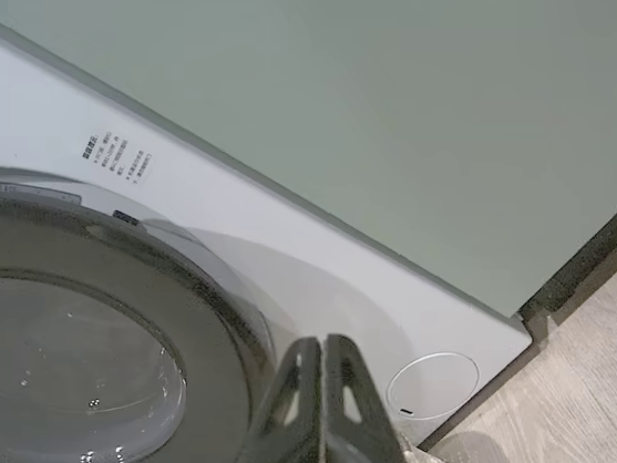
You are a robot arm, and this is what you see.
From the camera's point of view, is pixel (196, 174) or pixel (561, 274) farther away?
Answer:
pixel (561, 274)
farther from camera: pixel (240, 337) or pixel (434, 433)?
Answer:
pixel (434, 433)
Find the distance between pixel (13, 197) and the camera. Report lengths in cm. Round it.
Answer:
40
